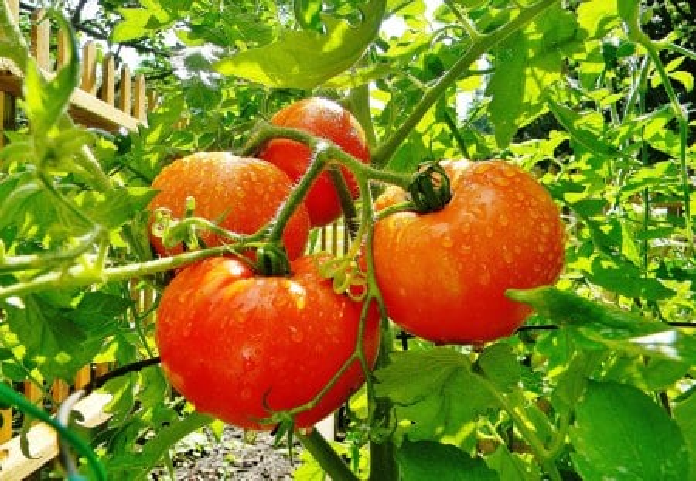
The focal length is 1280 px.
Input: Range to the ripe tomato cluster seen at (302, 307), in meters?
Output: approximately 0.509m
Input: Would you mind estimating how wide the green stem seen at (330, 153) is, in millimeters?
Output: approximately 6mm
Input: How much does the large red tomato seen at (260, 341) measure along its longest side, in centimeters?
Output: approximately 8.7cm
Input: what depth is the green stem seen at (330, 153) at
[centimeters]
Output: approximately 51.5cm
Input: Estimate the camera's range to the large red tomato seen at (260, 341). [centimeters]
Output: approximately 50.0cm
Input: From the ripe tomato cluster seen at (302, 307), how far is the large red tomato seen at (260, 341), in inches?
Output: approximately 0.9in
